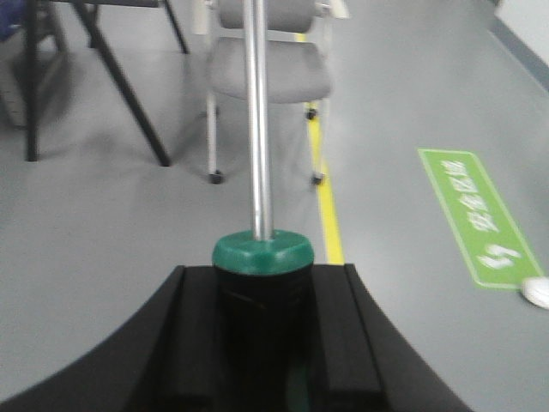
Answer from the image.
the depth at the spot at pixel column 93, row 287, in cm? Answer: Somewhere near 135.2 cm.
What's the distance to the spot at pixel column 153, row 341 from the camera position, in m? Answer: It's about 0.079 m away.
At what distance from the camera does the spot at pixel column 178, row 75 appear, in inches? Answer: Approximately 91.7 in.
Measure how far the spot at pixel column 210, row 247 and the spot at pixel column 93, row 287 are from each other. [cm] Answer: roughly 39.6 cm
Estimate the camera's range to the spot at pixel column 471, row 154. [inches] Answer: Its depth is about 80.0 in.
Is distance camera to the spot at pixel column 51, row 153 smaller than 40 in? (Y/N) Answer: N
